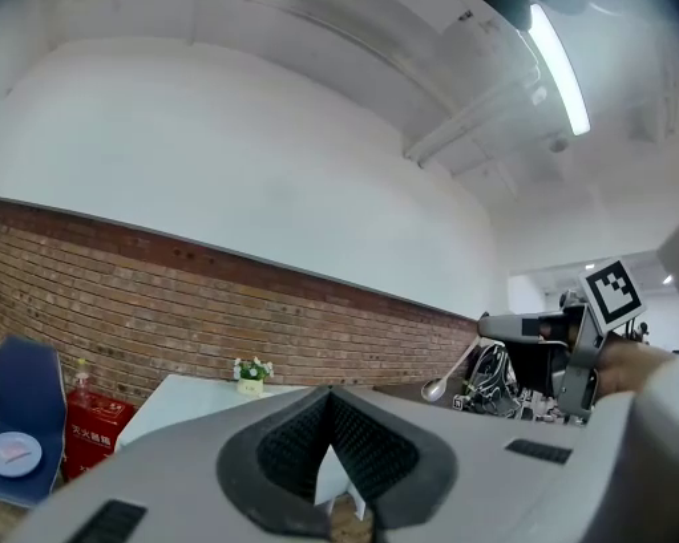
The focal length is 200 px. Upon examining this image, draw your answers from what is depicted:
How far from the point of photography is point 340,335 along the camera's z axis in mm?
1251

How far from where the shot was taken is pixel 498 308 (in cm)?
242.0

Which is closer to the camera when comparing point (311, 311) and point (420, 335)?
point (311, 311)

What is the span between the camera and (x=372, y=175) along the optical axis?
57.18 inches

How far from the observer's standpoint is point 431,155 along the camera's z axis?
1712mm

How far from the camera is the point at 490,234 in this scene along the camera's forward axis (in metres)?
2.607

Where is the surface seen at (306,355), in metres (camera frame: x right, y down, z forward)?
(-0.194, 0.497, 1.112)

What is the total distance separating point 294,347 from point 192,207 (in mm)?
921

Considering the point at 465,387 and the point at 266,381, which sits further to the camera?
the point at 465,387

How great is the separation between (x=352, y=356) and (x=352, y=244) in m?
0.735

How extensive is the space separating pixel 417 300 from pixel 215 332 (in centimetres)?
137.5

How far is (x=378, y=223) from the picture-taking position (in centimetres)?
138.9

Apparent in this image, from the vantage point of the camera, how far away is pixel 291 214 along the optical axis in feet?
3.499

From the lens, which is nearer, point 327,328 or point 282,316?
point 282,316

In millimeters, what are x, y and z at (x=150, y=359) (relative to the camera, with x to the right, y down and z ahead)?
(-930, 419, 690)

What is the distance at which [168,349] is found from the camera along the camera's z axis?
0.747 m

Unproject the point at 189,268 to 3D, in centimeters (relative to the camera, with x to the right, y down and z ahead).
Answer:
(-76.8, -2.7, 87.5)

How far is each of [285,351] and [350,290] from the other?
1.900 feet

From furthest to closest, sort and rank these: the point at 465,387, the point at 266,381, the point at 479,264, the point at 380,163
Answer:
the point at 479,264 → the point at 380,163 → the point at 465,387 → the point at 266,381

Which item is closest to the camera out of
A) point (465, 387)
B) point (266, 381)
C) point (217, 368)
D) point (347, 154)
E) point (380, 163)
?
point (217, 368)

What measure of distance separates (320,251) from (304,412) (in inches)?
41.88

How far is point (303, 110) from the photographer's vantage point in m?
1.241

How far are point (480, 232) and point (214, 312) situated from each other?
298.1 cm
